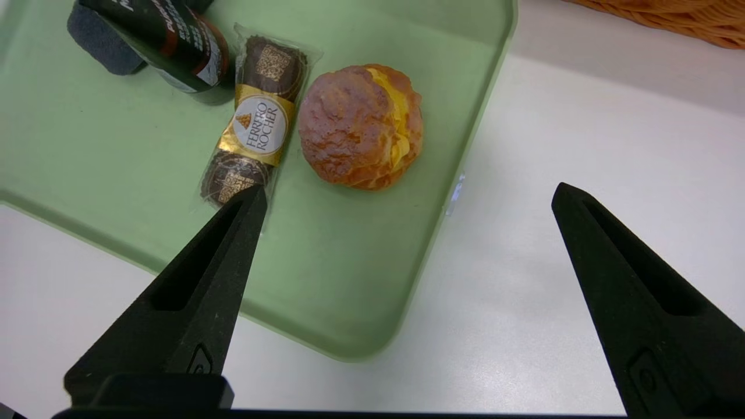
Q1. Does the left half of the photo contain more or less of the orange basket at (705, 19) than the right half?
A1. less

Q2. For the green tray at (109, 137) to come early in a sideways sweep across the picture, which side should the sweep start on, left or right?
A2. left

